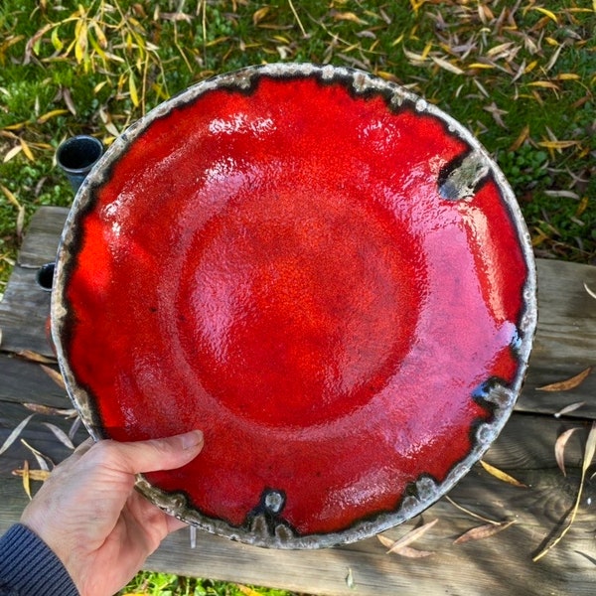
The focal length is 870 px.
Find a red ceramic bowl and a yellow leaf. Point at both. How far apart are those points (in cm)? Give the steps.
Red ceramic bowl: at (299, 303), depth ≈ 67.9 cm
Yellow leaf: at (483, 531), depth ≈ 72.9 cm
Gap across the image ≈ 24.6 cm
Depth gap = 72.9 - 67.9 = 5.0 cm
Straight-line distance = √(gap across the image² + depth gap²) = √(24.6² + 5.0²) = 25.1 cm
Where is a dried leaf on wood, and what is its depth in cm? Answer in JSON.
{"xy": [406, 537], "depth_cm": 73.2}
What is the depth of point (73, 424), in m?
0.75
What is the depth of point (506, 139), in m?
0.91
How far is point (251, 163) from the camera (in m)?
0.67
